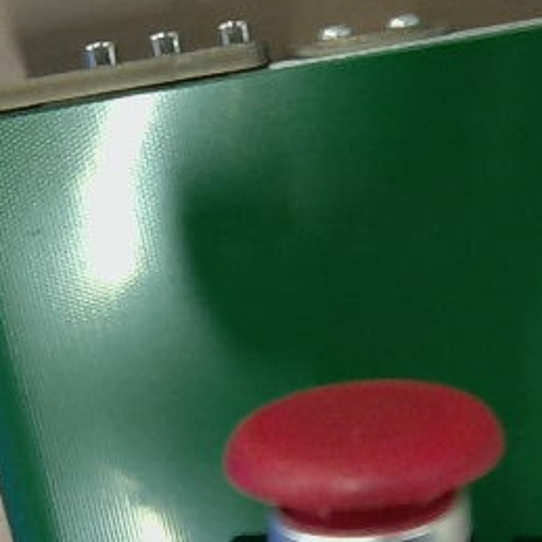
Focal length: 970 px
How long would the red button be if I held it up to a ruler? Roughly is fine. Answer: roughly 42 mm
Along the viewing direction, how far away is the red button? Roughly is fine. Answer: roughly 140 mm
